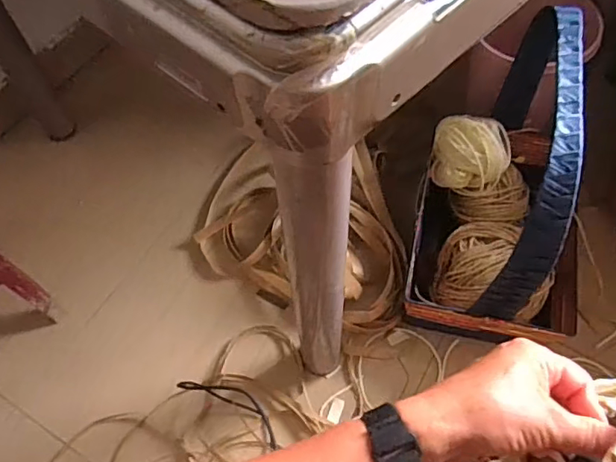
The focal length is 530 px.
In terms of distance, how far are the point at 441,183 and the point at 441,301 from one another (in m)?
0.236

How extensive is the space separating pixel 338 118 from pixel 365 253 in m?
0.736

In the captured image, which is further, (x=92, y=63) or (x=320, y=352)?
(x=92, y=63)

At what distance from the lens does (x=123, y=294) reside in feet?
3.465

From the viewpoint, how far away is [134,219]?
1173 millimetres

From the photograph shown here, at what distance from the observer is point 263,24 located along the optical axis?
292 millimetres

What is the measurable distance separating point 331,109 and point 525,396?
0.707ft

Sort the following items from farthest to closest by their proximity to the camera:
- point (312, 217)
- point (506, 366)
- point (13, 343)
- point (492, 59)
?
point (492, 59), point (13, 343), point (312, 217), point (506, 366)

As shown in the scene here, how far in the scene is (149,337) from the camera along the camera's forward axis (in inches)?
39.77

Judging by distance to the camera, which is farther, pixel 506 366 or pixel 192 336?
pixel 192 336

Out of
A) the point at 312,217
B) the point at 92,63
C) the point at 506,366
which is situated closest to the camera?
the point at 506,366

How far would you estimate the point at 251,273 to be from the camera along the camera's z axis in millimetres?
1052

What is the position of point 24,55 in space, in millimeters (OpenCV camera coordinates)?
(-658, -408, 1224)

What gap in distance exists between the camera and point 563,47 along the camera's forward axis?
70.0 cm

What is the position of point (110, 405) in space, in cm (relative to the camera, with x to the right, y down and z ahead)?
(-35.5, 31.4, 94.6)

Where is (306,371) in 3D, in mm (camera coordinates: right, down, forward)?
(-3, 255, 955)

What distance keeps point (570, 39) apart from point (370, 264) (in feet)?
1.802

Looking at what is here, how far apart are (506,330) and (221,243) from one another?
0.573 metres

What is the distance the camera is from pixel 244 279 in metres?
1.060

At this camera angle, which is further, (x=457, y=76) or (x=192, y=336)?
(x=457, y=76)

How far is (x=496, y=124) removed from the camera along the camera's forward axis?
3.313 ft

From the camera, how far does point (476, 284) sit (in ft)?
2.934

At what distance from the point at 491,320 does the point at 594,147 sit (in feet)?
2.666
